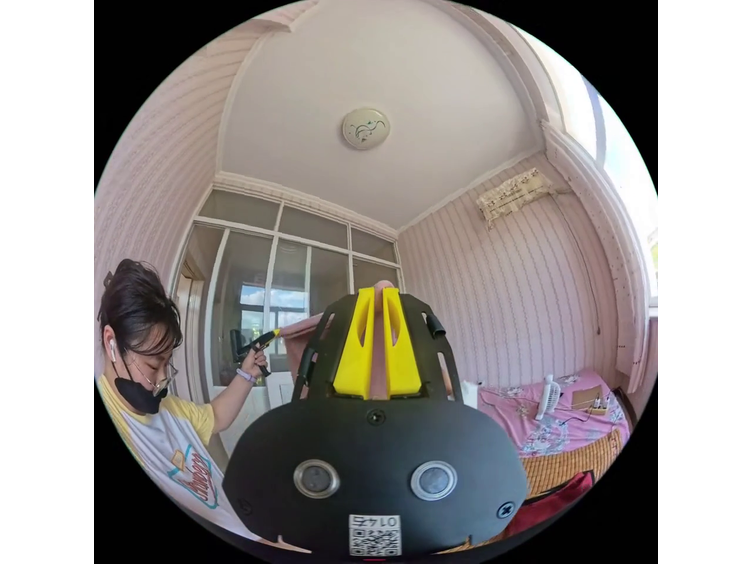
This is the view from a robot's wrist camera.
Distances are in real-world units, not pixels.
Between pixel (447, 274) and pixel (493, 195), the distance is 124 centimeters.
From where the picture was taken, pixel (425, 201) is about 240 centimeters away.
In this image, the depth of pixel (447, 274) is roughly 228 centimeters.
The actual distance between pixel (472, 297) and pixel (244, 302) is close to 269 centimeters.
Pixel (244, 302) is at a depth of 139 centimeters.
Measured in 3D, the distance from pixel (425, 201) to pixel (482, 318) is 195 centimeters.
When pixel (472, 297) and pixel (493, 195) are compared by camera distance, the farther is pixel (472, 297).
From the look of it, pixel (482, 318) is 181 centimeters from the camera.
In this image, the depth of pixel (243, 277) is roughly 145 centimeters.
